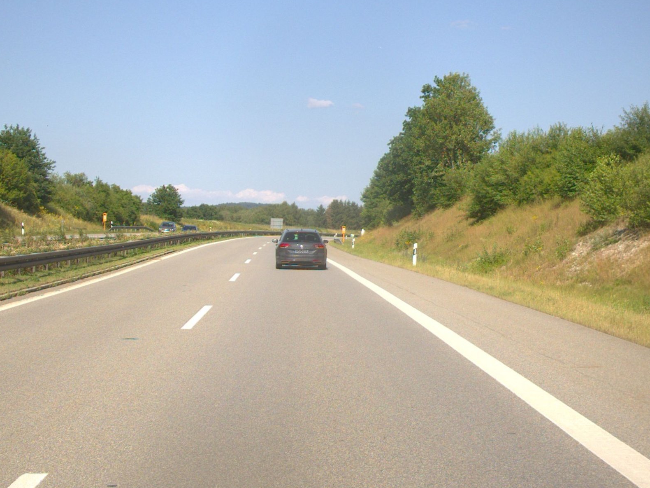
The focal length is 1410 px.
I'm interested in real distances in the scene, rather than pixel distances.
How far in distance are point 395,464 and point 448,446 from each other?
864 millimetres

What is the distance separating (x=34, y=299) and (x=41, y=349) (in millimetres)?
10754

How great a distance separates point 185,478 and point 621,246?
37.3 m

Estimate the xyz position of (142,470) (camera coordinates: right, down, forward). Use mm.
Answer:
(-1133, 1399, 8763)

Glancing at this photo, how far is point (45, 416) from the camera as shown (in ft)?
36.6

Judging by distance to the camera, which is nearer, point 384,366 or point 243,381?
point 243,381

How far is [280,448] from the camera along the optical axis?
963cm

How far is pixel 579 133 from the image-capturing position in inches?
2977

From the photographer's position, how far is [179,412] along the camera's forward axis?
11422 mm

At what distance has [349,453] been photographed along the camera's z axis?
9.46 metres

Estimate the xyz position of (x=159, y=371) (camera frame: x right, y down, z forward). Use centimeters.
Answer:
(-171, 130, 1457)

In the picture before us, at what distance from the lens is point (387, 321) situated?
2224 centimetres

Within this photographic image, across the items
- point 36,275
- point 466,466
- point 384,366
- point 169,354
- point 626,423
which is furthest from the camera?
point 36,275

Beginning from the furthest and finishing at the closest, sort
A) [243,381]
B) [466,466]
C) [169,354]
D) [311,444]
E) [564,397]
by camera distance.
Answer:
[169,354]
[243,381]
[564,397]
[311,444]
[466,466]

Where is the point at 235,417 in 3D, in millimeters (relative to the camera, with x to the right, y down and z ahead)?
(-712, 1358, 11140)

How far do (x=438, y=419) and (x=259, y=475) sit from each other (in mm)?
2749

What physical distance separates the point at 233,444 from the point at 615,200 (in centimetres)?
4118

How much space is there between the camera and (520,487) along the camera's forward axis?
8220mm

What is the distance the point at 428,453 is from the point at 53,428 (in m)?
2.89

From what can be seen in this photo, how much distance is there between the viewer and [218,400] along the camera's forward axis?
12278 millimetres

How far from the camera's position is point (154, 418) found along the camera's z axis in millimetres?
10996

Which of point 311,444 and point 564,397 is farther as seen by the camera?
point 564,397

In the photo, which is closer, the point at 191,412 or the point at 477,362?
the point at 191,412
